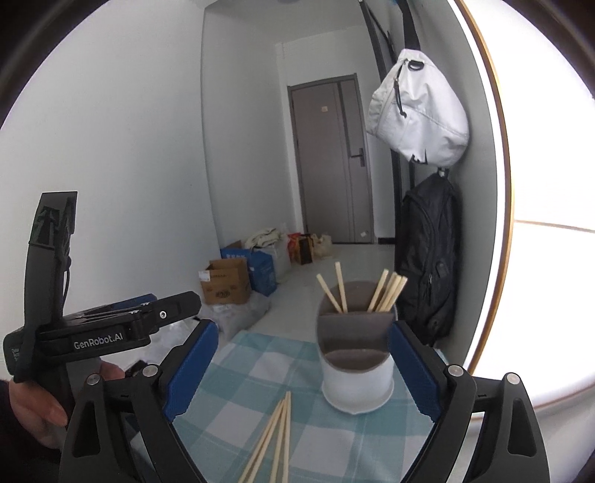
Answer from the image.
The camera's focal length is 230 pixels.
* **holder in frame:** 1.
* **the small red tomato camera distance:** Not in this picture.
